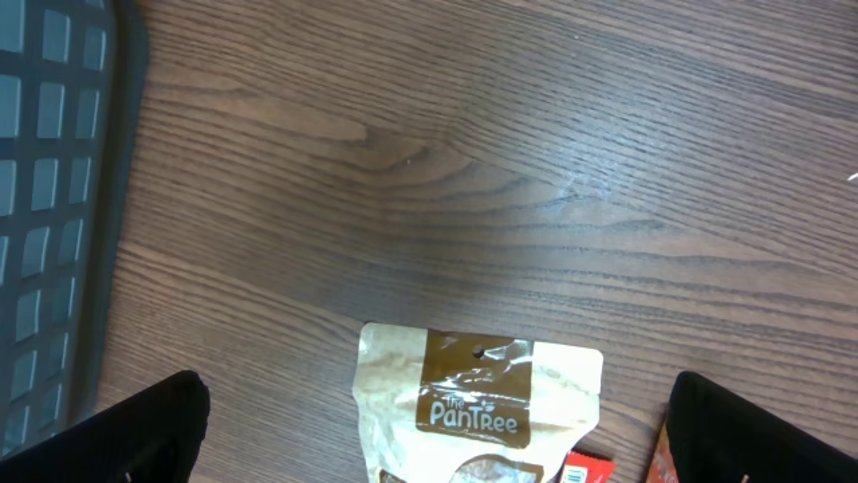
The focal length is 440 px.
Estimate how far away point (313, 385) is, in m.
0.304
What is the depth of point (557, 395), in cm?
27.4
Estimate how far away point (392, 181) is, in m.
0.272
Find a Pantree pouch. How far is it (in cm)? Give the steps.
Position in the image: (477, 403)
Edges: (355, 401), (594, 426)
Size in the image = √((594 - 355)² + (426 - 401)²) = 240 px
Physical size ≈ 15.4 cm
Depth = focal length · physical size / size in the image = 440 · 15.4 / 240 = 28.2 cm
